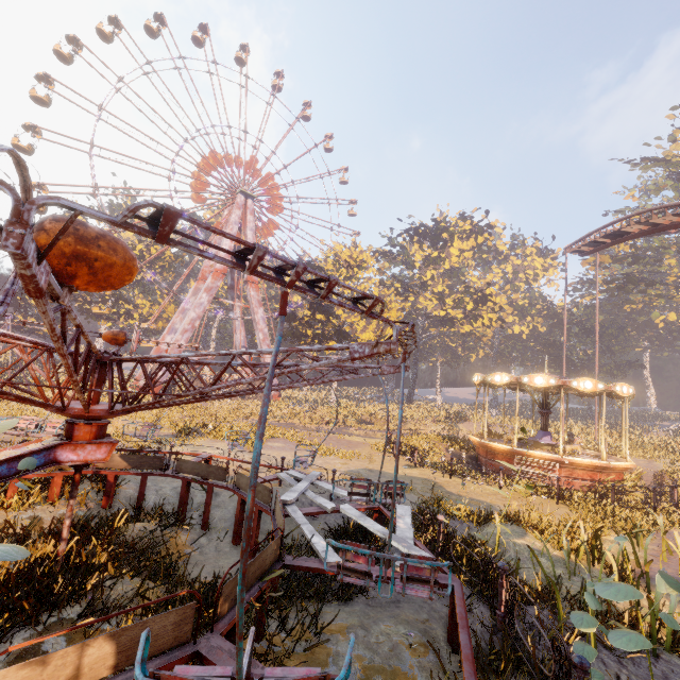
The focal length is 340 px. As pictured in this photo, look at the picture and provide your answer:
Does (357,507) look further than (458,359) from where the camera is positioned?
No

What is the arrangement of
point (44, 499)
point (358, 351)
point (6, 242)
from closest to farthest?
point (6, 242) < point (358, 351) < point (44, 499)

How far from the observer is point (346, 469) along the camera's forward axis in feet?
48.3

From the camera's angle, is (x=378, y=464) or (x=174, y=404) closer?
(x=174, y=404)

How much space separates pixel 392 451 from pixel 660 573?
52.3 feet

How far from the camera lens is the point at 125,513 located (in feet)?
23.0

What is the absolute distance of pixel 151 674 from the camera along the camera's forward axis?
73.3 inches

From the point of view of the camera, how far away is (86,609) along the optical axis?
14.4ft

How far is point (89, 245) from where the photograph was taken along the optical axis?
6.71ft

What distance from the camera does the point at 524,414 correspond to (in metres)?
62.0

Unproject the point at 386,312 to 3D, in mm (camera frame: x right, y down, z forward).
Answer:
(5025, -2946, 36969)

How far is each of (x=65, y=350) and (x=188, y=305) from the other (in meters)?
44.0

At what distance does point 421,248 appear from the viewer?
1980 inches

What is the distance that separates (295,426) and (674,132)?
195ft

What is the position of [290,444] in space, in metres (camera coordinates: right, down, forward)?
(-2.68, 5.67, 18.42)

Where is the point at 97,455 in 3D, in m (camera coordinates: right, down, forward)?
(-3.75, 1.78, 5.25)

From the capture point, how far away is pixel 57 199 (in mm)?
1411

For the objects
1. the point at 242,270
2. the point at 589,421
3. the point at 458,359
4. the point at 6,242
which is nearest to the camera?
the point at 6,242

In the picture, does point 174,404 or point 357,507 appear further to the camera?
point 357,507

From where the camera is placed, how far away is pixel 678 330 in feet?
169

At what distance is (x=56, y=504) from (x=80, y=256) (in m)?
8.43

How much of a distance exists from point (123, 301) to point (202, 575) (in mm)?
44612

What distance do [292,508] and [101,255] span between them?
6371mm
